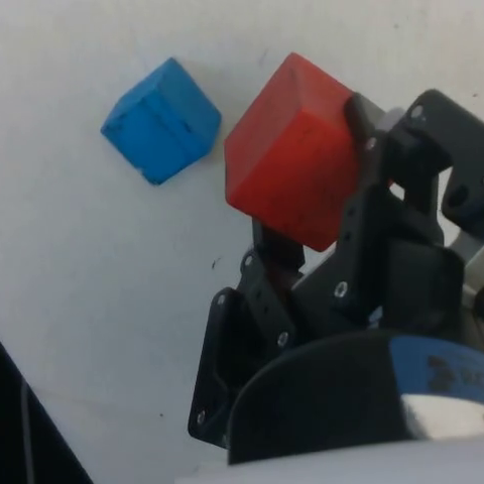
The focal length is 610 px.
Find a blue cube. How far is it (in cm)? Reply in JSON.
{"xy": [161, 120], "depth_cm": 36.5}
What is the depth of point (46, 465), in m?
0.686
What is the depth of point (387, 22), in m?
0.367
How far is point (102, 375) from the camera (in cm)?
59.3
